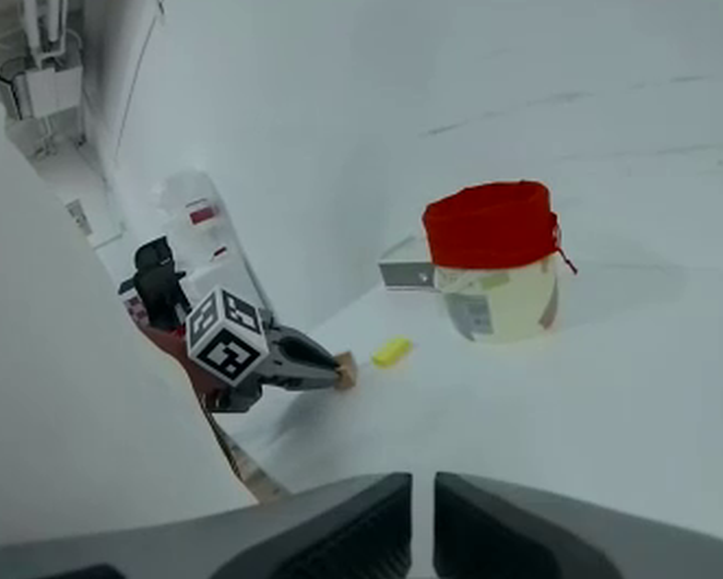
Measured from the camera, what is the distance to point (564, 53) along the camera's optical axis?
417mm

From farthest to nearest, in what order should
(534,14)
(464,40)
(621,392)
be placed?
(464,40)
(534,14)
(621,392)

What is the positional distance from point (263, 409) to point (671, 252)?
73.3 cm

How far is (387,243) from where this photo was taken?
2.996 feet

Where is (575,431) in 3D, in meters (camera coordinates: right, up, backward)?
(0.200, -0.135, -0.256)

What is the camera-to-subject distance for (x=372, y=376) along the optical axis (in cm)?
46.8

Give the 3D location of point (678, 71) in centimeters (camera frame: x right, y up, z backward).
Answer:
(44.3, 34.1, -30.6)

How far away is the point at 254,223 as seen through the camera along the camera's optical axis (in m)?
1.398

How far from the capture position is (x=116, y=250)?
3929 millimetres

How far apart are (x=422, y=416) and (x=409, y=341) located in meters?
0.167

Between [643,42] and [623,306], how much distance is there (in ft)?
1.350

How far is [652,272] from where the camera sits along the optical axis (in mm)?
431

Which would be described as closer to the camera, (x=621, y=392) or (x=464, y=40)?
(x=621, y=392)

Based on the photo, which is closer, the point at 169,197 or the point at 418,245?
the point at 418,245

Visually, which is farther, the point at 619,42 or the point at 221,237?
the point at 221,237

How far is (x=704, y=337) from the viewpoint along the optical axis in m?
0.269

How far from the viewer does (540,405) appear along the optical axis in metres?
0.304

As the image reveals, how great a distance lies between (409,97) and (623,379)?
65.6cm

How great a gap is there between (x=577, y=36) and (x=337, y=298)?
1.032 meters

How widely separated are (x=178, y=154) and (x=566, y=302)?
192.8cm

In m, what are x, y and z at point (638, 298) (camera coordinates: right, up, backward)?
(0.408, -0.006, -0.388)

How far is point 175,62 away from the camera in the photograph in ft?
4.168

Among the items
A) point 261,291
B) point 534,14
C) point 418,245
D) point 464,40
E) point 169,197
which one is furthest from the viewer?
point 261,291
